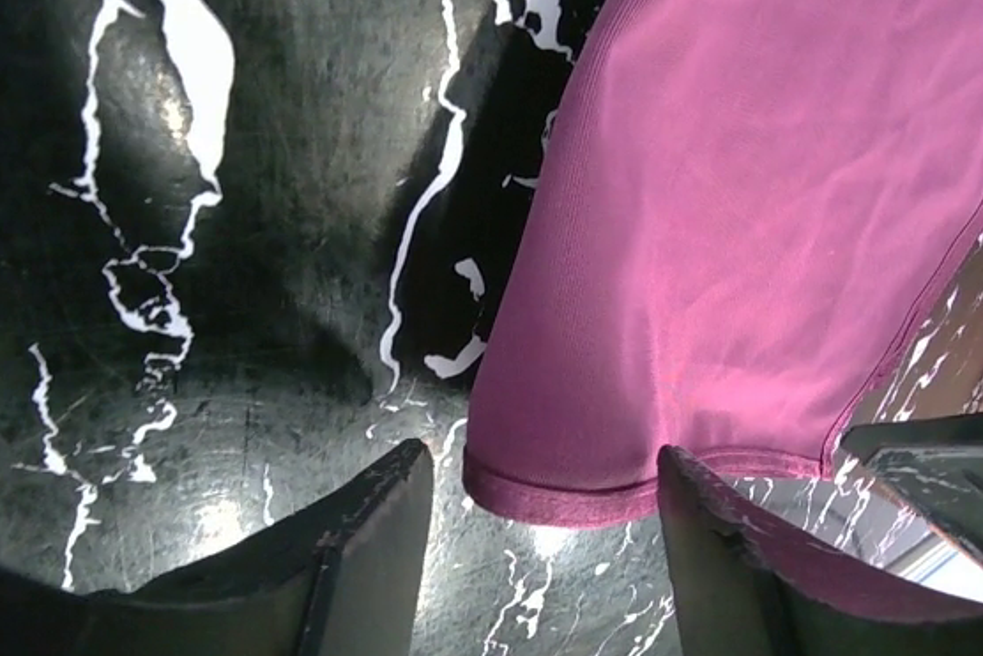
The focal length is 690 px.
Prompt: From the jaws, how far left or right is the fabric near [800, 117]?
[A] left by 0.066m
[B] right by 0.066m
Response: [B]

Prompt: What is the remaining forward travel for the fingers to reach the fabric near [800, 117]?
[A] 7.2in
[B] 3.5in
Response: [B]

